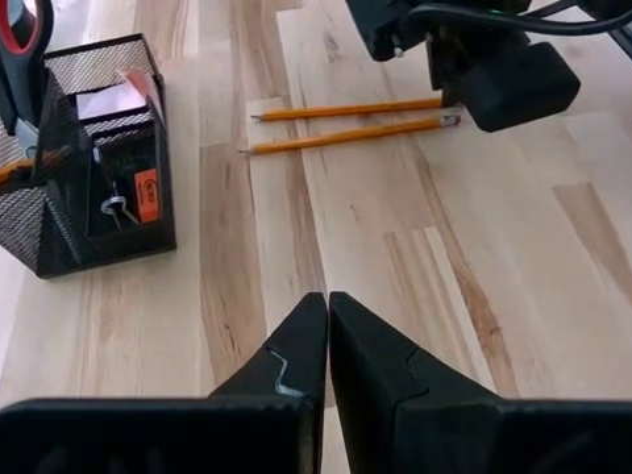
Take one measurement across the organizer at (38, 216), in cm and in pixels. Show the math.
True span ~ 12.9 cm
Opposite edges: (46, 86), (84, 269)
Apparent span = sqrt((84 - 46)**2 + (269 - 86)**2) = 187 px
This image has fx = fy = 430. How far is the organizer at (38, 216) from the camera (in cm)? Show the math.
Distance = focal length * true span / apparent span = 430 * 12.9 / 187 = 29.7 cm
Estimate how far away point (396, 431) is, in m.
0.06
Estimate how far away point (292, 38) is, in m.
0.45
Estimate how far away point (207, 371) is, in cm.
27.4
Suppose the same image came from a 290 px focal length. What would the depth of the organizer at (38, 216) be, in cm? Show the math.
Distance = focal length * true span / apparent span = 290 * 12.9 / 187 = 20.0 cm
